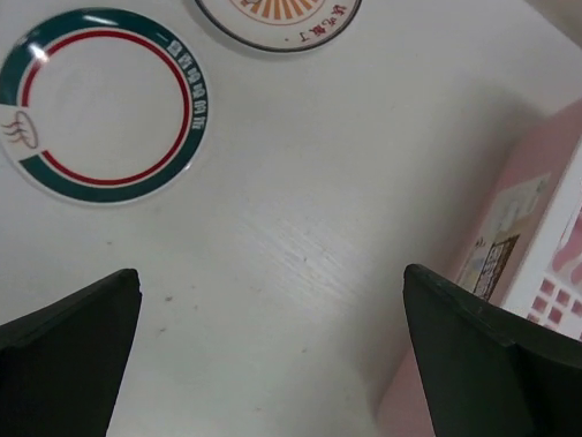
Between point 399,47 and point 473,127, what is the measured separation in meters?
0.114

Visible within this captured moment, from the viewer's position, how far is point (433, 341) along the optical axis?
11.9 centimetres

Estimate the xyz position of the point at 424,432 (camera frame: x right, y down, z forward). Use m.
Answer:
(0.088, 0.141, 0.299)

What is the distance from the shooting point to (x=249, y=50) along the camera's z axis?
1.442ft

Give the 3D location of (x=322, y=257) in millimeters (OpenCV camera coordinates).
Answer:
(29, 37, 427)

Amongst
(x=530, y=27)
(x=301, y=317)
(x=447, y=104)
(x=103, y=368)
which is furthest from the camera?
(x=530, y=27)

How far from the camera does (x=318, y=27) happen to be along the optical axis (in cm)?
44.9

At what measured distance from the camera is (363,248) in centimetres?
43.6

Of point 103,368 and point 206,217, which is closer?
point 103,368

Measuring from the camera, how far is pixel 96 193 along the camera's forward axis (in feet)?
1.266

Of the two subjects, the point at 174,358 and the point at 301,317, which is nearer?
the point at 174,358

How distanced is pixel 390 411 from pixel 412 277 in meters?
0.287

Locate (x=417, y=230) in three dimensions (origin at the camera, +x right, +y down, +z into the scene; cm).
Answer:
(12.5, 1.1, 45.0)

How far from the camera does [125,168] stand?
395 millimetres

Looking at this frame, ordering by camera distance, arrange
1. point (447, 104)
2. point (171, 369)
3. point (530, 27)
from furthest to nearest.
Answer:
point (530, 27), point (447, 104), point (171, 369)

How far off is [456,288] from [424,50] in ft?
1.385

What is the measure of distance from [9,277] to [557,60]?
0.598 metres

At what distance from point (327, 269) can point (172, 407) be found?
7.14 inches

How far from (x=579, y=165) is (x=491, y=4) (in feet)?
0.905

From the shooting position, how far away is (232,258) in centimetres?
41.0

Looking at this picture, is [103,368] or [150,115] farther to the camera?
[150,115]

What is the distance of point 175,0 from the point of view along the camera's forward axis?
0.431m

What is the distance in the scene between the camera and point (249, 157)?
425 millimetres
